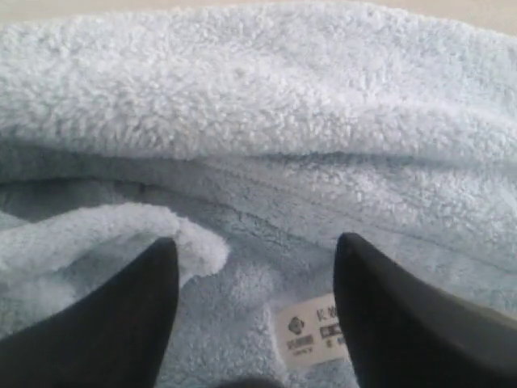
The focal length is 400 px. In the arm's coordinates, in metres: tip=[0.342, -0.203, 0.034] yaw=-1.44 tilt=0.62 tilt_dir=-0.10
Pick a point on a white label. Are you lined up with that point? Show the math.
White label: at (309, 335)
Going straight down, the gripper lands at: (246, 280)
Gap right in the picture ≈ 0.022 m
Gap up in the picture ≈ -0.019 m
Picture right, in the arm's axes = (cos(yaw), sin(yaw)) = (cos(-1.44), sin(-1.44)) = (0.130, -0.991)
Picture up, in the arm's axes = (-sin(yaw), cos(yaw)) = (0.991, 0.130)
Move = gap right · picture right + gap up · picture up = 0.022 · (0.130, -0.991) + (-0.019) · (0.991, 0.130) = (-0.016, -0.024) m
New position = tip + move = (0.342, -0.203) + (-0.016, -0.024) = (0.326, -0.227) m
Distance to move = √((-0.016)² + (-0.024)²) = 0.029 m
Lined up (within 0.02 m)? 0.029 ≥ 0.02, so no
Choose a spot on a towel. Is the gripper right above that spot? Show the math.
Towel: at (252, 133)
Going straight down, the gripper lands at: (246, 280)
Gap right in the picture ≈ -0.004 m
Gap up in the picture ≈ 0.044 m
Picture right, in the arm's axes = (cos(yaw), sin(yaw)) = (cos(-1.44), sin(-1.44)) = (0.130, -0.991)
Picture up, in the arm's axes = (-sin(yaw), cos(yaw)) = (0.991, 0.130)
Move = gap right · picture right + gap up · picture up = -0.004 · (0.130, -0.991) + 0.044 · (0.991, 0.130) = (0.043, 0.010) m
New position = tip + move = (0.342, -0.203) + (0.043, 0.010) = (0.385, -0.193) m
Distance to move = √(0.043² + 0.010²) = 0.044 m
Lined up (within 0.02 m)? 0.044 ≥ 0.02, so no
